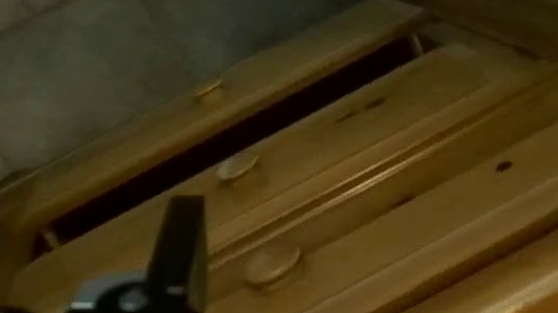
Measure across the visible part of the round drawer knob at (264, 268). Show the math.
Actual size ≈ 4.2 cm
Opposite edges: (247, 281), (295, 246)
Size in the image = √((295 − 247)² + (281 − 246)²) = 59 px
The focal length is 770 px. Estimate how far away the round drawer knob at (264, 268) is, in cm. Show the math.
Distance from the camera = focal length × actual size ÷ size in the image = 770 × 4.2 ÷ 59 = 54.8 cm
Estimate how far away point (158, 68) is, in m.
1.162
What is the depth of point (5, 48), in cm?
112.6
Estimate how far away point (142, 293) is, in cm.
11.6
